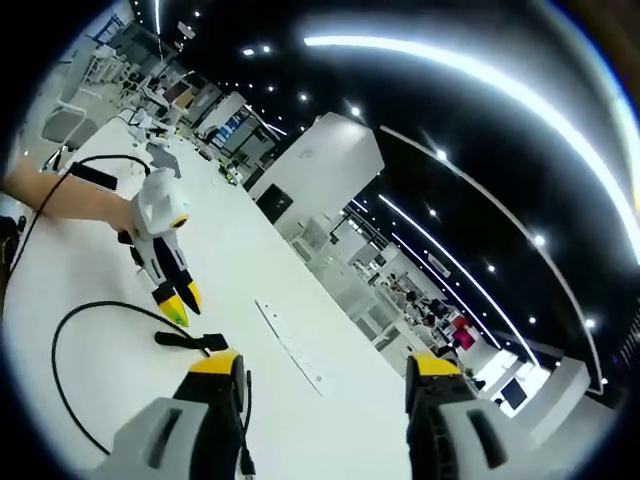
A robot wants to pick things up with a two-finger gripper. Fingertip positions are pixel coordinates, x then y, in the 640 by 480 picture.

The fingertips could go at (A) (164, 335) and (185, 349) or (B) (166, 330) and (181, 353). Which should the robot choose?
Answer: B

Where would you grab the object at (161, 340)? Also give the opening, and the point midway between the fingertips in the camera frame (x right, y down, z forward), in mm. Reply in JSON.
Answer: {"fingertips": [[172, 331], [177, 353]], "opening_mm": 38, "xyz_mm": [-219, 130, 235]}

